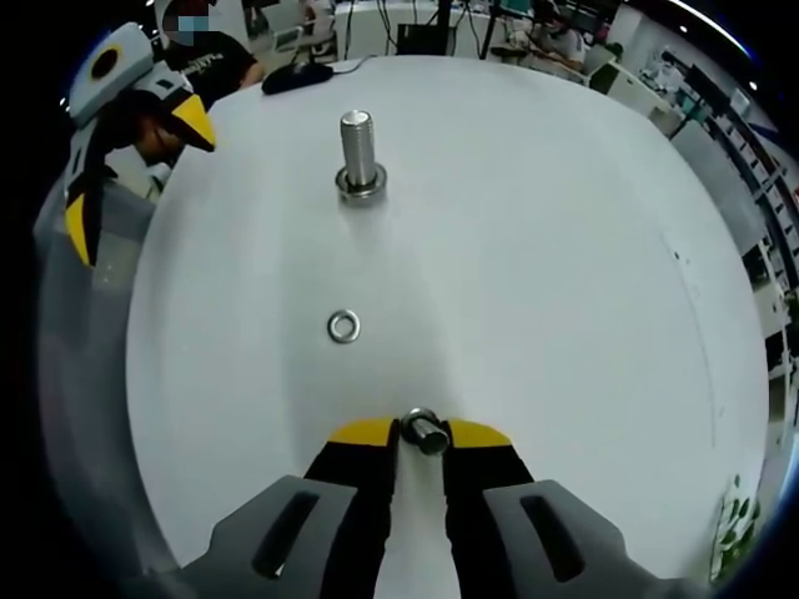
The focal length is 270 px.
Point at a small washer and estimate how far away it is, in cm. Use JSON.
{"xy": [342, 315], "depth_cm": 15.0}
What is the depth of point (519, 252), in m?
0.171
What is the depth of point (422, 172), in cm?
19.3
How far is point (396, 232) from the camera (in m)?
0.171
